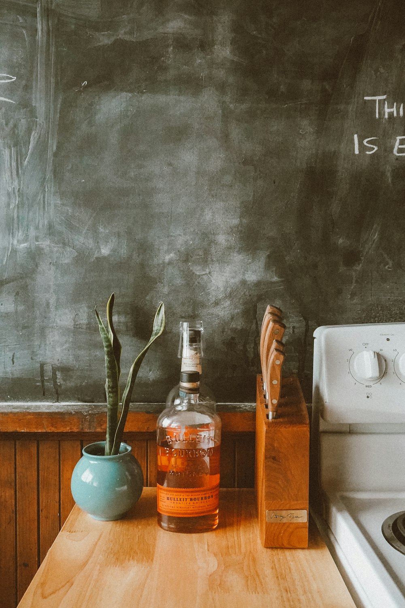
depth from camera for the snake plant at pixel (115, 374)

0.943 meters

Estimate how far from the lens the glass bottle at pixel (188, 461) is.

0.910 meters

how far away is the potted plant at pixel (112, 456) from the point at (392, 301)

0.491 meters

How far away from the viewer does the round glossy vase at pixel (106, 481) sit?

0.901 meters

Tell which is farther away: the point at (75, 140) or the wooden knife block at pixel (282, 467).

the point at (75, 140)

